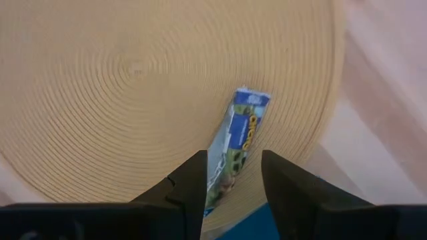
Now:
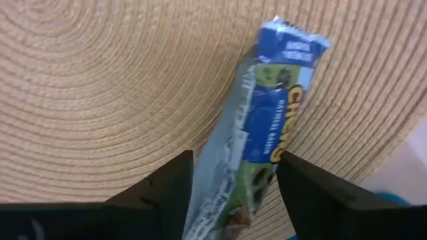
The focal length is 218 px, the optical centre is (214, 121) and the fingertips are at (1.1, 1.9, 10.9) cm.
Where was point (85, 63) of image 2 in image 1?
[153, 102]
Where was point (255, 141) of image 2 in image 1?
[234, 139]
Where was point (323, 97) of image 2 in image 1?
[268, 119]
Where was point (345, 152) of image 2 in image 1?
[285, 150]
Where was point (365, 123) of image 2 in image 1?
[291, 134]
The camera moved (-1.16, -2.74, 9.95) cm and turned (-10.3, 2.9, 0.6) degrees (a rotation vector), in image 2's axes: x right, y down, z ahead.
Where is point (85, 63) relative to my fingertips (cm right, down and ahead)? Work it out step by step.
In image 1: (153, 102)
Lens distortion: small
Without the rotation = (153, 102) rotated by (10.3, -2.9, -0.6) degrees = (138, 62)
Shift in x = 138 - 85 = 53 px
Pixels from centre = 138 - 214 = -76 px
Depth = (focal length * move right - pixels from centre * move ahead) / shift = (218 * (-1.16) - (-76) * 9.95) / 53 = (-252.88 - (-756.2)) / 53 = 503.32 / 53 = 9.5 cm
Right of the camera = (x - centre x) * depth / focal length = (85 - 214) * 9.5 / 218 = -5.6 cm
Down from the camera = (y - centre y) * depth / focal length = (63 - 121) * 9.5 / 218 = -2.5 cm
Offset = (right, down, depth) - fingertips = (-5.6, -2.5, 9.5) - (1.1, 1.9, 10.9) = (-6.7, -4.4, -1.4) cm
Between the fingers? no
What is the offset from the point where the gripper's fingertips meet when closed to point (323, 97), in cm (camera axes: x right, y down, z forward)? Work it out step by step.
In image 1: (268, 119)
Lens distortion: small
Without the rotation = (268, 119) rotated by (10.3, -2.9, -0.6) degrees = (257, 79)
Shift in x = 257 - 323 = -66 px
Pixels from centre = 257 - 214 = 43 px
Depth = (focal length * move right - pixels from centre * move ahead) / shift = (218 * (-1.16) - 43 * 9.95) / (-66) = (-252.88 - 427.85) / (-66) = -680.73 / (-66) = 10.3 cm
Right of the camera = (x - centre x) * depth / focal length = (323 - 214) * 10.3 / 218 = 5.2 cm
Down from the camera = (y - centre y) * depth / focal length = (97 - 121) * 10.3 / 218 = -1.1 cm
Offset = (right, down, depth) - fingertips = (5.2, -1.1, 10.3) - (1.1, 1.9, 10.9) = (4.1, -3.0, -0.6) cm
Between the fingers? no
